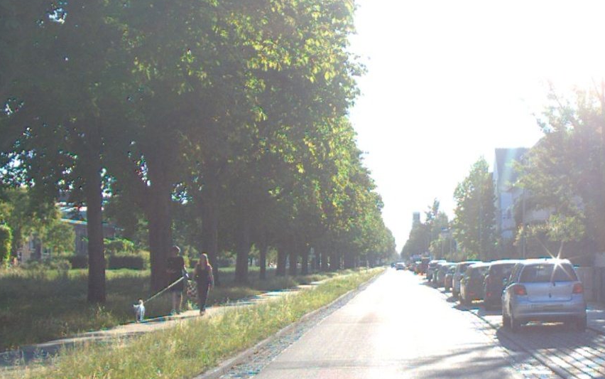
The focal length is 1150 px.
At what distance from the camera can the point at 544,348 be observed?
66.3 feet

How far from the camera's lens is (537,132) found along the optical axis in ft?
139

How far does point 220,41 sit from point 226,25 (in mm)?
1247

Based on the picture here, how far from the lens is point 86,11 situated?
25220 millimetres

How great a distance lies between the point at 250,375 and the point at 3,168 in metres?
14.4

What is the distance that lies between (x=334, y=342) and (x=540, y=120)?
2124 centimetres

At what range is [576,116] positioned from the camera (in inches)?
1647

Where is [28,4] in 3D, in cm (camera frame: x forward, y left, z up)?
(2302, 523, 337)

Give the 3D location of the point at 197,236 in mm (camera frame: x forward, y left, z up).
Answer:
(63694, 5697, -2476)

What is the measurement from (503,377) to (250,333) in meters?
8.17

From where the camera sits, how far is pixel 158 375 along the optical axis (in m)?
14.2

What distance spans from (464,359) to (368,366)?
202 centimetres

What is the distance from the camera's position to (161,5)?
2051 centimetres

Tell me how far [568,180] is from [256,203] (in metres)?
28.1

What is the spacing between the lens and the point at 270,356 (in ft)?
65.0

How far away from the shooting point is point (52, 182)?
3979 cm

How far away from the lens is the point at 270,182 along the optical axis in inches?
2264

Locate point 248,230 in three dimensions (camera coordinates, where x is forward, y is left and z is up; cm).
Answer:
(6292, 291, -210)
